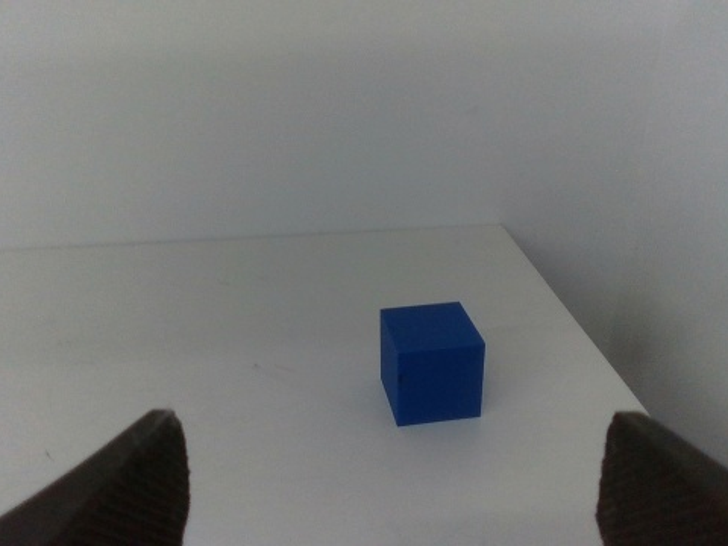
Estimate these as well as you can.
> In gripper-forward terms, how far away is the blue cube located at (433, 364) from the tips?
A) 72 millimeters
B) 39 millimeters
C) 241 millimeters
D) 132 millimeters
C)
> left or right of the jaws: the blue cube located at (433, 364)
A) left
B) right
B)
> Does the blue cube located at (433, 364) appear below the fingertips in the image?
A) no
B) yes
A)
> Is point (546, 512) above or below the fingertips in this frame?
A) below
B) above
A)
